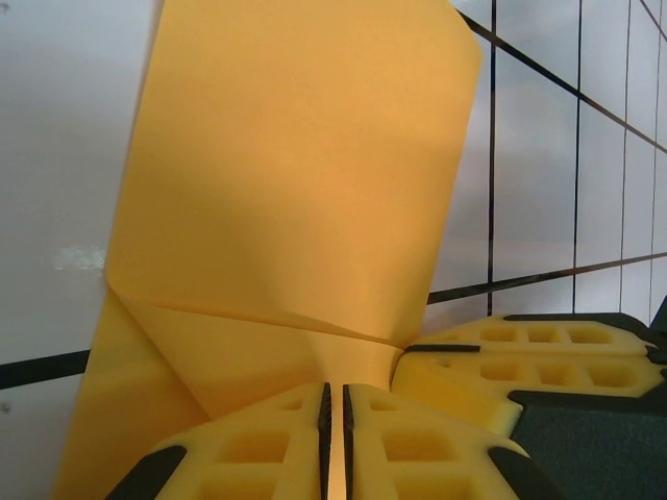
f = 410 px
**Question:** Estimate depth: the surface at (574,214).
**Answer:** About 0.232 meters

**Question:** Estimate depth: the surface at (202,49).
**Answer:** About 0.084 meters

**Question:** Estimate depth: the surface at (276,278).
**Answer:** About 0.098 meters

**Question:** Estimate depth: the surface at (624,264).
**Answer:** About 0.310 meters

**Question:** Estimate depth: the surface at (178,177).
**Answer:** About 0.082 meters

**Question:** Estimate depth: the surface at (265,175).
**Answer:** About 0.095 meters

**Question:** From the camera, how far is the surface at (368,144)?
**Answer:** About 0.117 meters

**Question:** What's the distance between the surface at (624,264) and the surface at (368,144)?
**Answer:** About 0.290 meters

